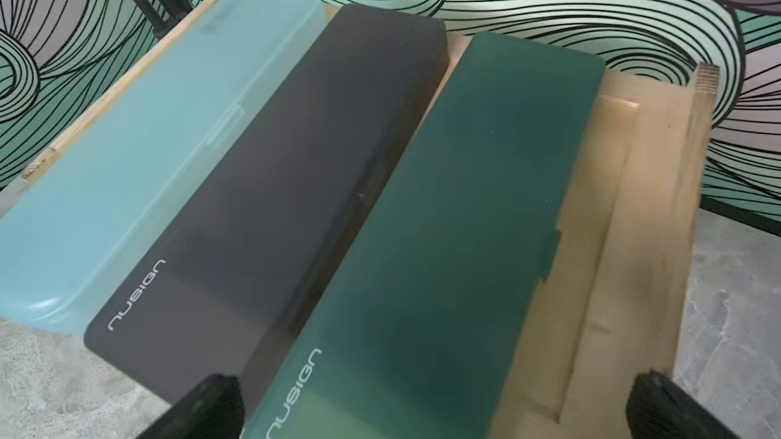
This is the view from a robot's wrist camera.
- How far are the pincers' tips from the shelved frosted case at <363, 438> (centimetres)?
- approx 5.6 centimetres
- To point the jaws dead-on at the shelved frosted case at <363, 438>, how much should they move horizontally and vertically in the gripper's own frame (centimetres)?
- left by 2.1 centimetres, then down by 4.8 centimetres
